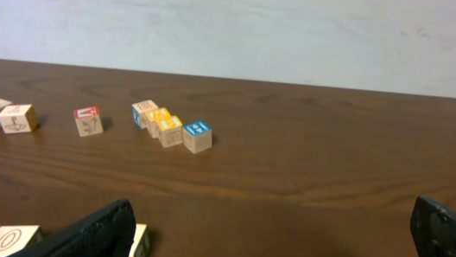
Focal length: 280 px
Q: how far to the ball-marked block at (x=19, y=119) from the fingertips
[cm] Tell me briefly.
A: Measured from the fingertips, the ball-marked block at (x=19, y=119) is 44.2 cm away.
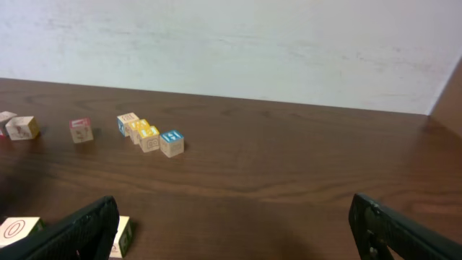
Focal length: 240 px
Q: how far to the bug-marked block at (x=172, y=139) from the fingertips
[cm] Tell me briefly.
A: Measured from the fingertips, the bug-marked block at (x=172, y=139) is 29.7 cm away.
